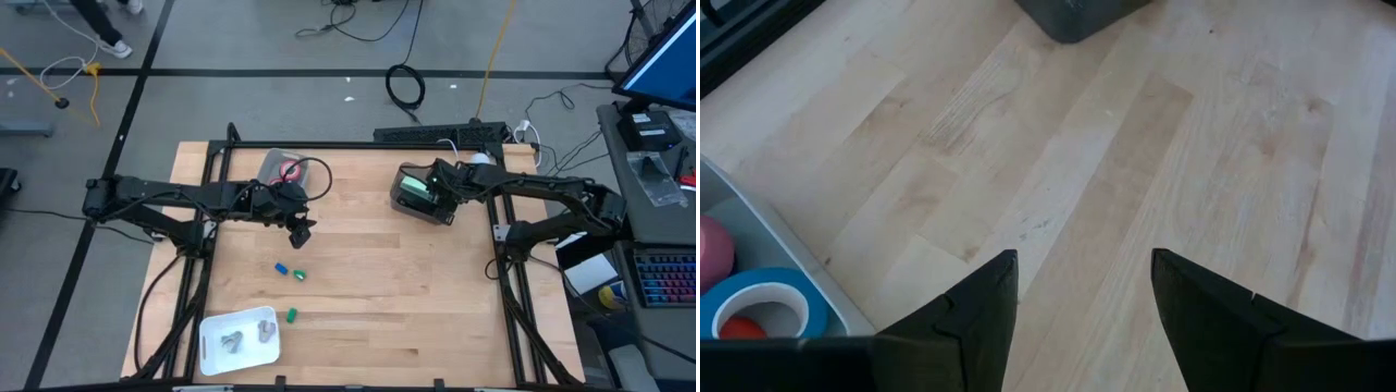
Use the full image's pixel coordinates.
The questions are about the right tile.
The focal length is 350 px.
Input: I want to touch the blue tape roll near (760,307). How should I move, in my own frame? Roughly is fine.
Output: left by 20 cm, down by 9 cm, forward by 9 cm
